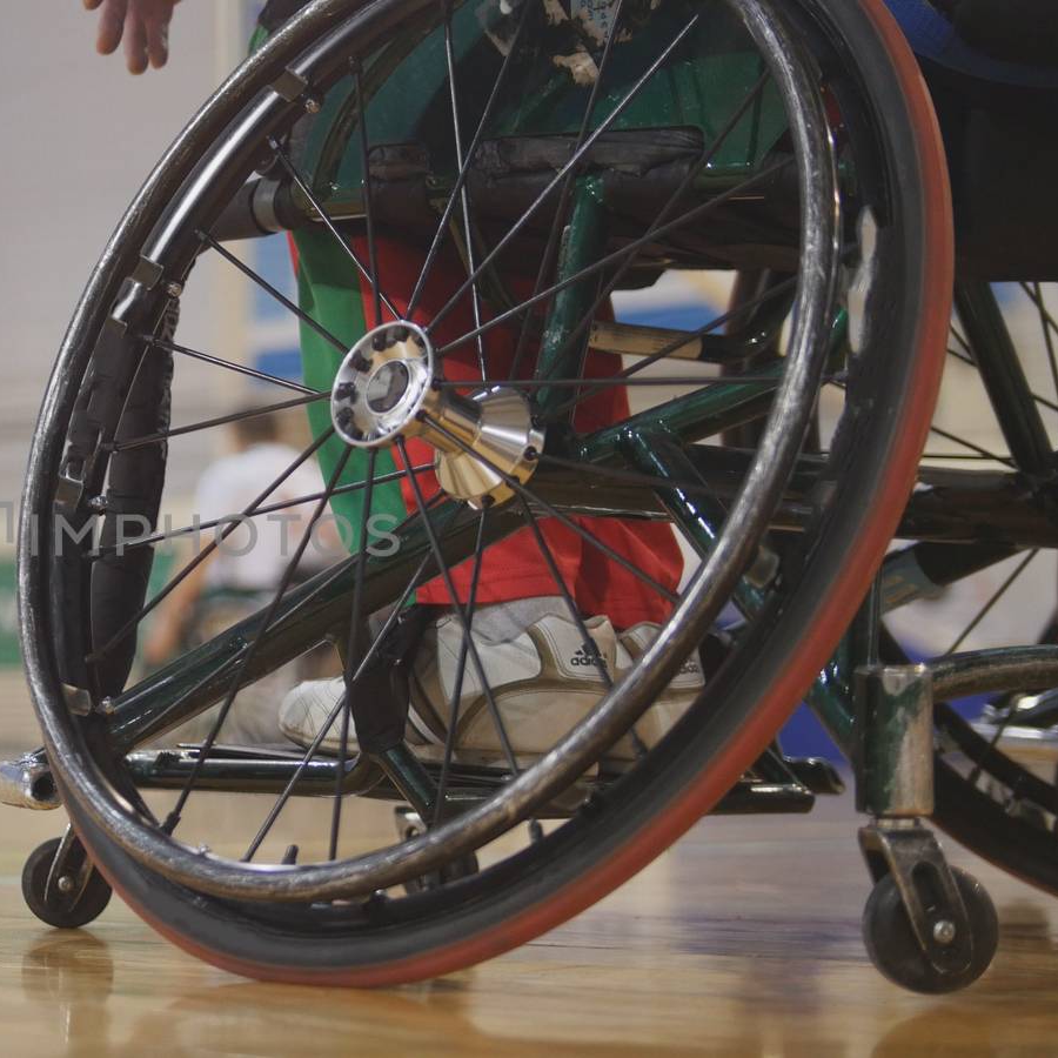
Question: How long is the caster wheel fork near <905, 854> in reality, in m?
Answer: 0.197

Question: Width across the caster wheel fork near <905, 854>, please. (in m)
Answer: 0.046

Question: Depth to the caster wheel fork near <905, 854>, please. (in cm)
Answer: 177.6

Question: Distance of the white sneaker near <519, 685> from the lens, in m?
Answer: 1.919

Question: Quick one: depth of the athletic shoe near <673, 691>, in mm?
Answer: 1870

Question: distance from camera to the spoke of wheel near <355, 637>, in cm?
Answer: 191.0

